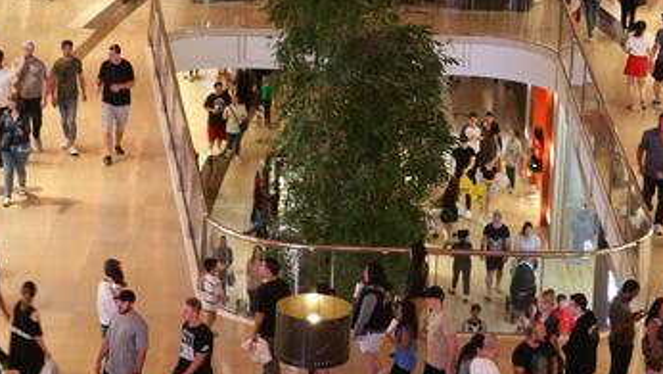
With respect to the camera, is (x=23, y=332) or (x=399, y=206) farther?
(x=399, y=206)

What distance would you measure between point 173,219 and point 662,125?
479 cm

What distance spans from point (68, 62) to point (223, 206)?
203 inches

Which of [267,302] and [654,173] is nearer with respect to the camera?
[267,302]

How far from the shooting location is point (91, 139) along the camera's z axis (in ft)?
86.7

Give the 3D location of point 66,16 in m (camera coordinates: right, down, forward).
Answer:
(-3.43, -2.20, 31.71)

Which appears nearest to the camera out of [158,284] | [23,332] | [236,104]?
[23,332]

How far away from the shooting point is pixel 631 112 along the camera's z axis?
93.2 ft

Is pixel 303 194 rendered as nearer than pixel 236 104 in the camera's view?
Yes

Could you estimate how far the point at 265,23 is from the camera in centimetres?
2903

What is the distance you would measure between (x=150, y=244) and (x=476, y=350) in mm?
5940

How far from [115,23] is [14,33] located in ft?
4.83

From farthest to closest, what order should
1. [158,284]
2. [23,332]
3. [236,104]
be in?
1. [236,104]
2. [158,284]
3. [23,332]

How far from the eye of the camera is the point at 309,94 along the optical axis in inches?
875

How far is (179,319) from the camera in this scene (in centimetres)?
2103

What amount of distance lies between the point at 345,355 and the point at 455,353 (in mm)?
2618

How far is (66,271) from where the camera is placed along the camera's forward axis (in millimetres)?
22209

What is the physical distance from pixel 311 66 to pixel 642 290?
13.4ft

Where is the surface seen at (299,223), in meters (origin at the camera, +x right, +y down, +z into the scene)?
(-0.29, 0.33, 22.43)

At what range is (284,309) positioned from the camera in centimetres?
1632

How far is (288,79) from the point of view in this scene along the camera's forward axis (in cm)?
2268

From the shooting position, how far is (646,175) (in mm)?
23942

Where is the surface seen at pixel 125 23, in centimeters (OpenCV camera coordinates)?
(-264, -209, 3146)
